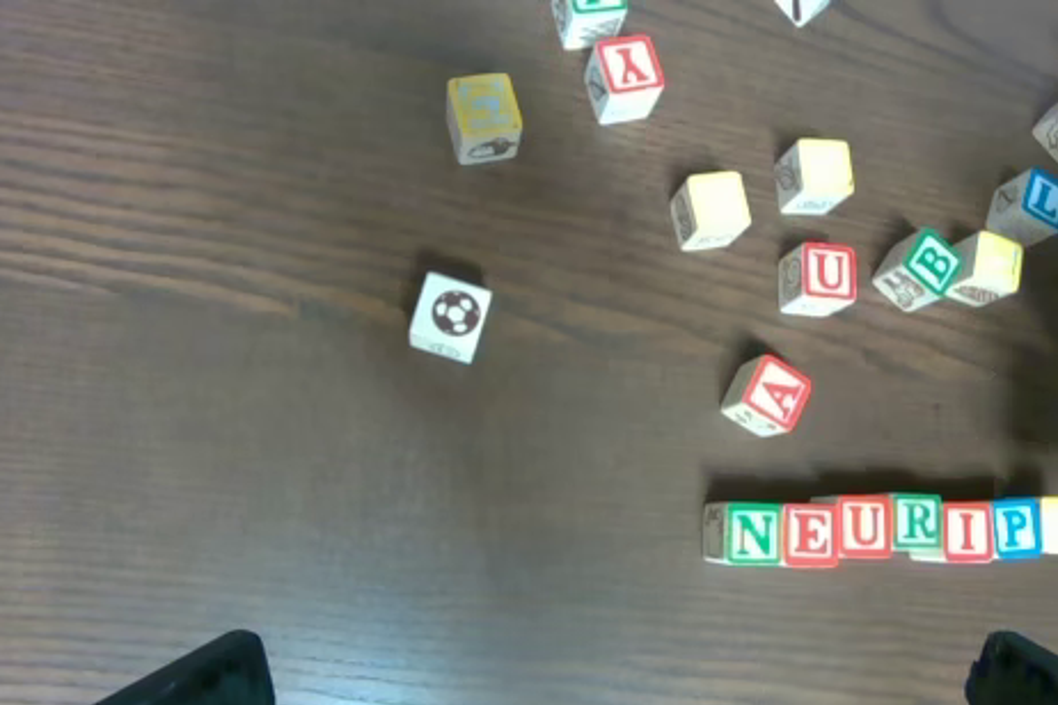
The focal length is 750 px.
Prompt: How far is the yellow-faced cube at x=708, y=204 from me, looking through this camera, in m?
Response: 0.377

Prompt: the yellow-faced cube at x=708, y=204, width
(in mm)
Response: 37

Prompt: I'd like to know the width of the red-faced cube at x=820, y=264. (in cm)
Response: 3.9

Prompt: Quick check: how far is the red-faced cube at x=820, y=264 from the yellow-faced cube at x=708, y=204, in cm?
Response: 6.7

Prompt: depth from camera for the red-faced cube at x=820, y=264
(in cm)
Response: 38.9

